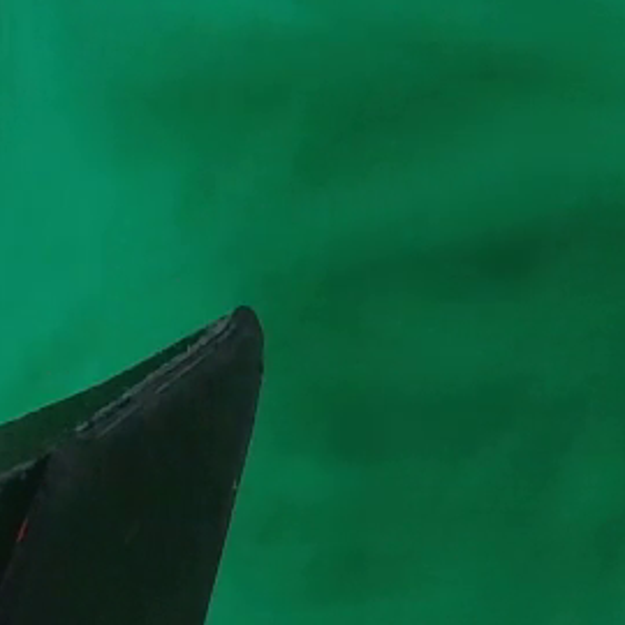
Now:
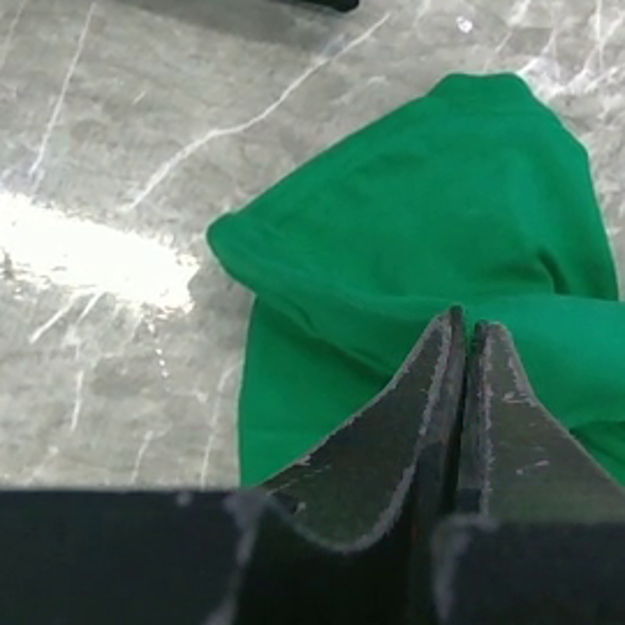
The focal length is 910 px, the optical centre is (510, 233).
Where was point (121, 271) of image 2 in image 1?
out of view
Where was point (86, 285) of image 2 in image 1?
out of view
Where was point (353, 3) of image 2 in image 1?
out of view
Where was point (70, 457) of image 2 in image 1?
out of view
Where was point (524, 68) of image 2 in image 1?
out of view
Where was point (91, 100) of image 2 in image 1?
out of view
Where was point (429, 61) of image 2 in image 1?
out of view
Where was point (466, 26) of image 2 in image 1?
out of view
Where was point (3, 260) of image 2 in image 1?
out of view
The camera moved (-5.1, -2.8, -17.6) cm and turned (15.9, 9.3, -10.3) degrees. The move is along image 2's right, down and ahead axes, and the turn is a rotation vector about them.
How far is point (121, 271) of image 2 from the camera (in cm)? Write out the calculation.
In image 1: out of view, so can't triangulate
Depth ~ 32.7 cm
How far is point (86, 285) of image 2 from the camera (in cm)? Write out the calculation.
In image 1: out of view, so can't triangulate
Depth ~ 32.2 cm
